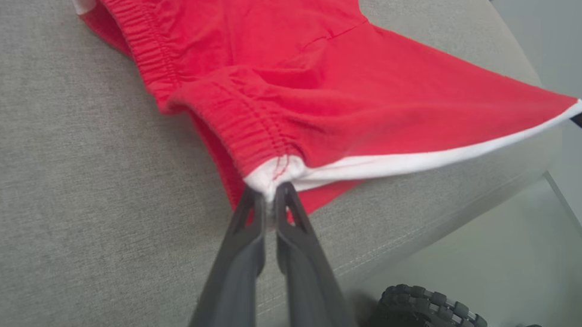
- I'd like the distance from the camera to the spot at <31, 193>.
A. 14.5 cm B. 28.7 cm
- A
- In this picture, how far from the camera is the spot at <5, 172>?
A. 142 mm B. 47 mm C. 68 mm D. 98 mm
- A
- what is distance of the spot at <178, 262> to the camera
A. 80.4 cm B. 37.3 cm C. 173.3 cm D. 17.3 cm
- D
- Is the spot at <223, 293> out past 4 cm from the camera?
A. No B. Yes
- B
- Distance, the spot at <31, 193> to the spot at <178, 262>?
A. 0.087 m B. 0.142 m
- A
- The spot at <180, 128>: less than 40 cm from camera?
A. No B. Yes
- B
